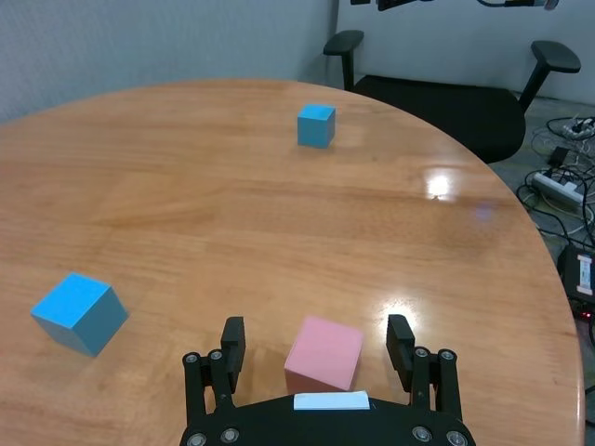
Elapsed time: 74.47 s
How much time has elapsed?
74.47 seconds
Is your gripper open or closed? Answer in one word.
Open
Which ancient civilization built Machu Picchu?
Machu Picchu was built by the Inca civilization.
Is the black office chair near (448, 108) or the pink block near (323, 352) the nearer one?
the pink block
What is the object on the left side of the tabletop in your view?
It is a blue cube.
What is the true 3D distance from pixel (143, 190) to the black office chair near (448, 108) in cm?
~106.2 centimeters
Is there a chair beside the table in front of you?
Yes, there is a chair at the far side of the table.
